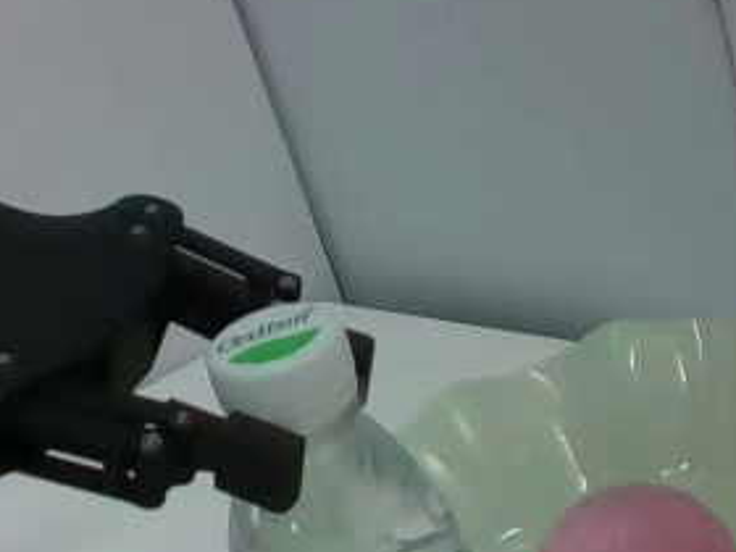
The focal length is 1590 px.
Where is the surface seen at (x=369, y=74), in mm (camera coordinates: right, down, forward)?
(1, -107, 859)

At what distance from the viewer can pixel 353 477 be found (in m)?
0.369

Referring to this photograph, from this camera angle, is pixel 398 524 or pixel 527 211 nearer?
pixel 398 524

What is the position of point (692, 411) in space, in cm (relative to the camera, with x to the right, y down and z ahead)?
(12.2, 5.1, 60.2)

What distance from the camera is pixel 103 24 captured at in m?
0.903

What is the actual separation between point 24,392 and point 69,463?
2.1 cm

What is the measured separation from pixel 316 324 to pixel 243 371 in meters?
0.021

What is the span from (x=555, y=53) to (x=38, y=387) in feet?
1.377

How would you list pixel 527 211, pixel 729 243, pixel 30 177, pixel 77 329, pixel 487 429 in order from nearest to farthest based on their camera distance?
pixel 77 329 < pixel 487 429 < pixel 729 243 < pixel 527 211 < pixel 30 177

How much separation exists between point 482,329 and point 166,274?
47.4cm

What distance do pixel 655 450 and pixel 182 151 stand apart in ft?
1.383

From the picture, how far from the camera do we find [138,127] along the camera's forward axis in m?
0.920

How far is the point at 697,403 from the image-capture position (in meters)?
0.601

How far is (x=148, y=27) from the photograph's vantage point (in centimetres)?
91.6

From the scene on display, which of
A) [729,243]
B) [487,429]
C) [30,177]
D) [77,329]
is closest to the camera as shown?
[77,329]

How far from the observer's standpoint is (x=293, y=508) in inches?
14.38

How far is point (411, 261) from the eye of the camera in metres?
0.914

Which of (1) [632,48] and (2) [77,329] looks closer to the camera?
(2) [77,329]

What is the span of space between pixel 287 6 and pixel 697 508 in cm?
49.5

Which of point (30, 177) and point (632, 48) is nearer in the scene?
point (632, 48)

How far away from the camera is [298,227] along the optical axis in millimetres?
984

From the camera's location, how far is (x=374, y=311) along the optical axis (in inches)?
36.44

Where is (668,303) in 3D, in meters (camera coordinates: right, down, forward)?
(0.138, 0.013, 0.733)
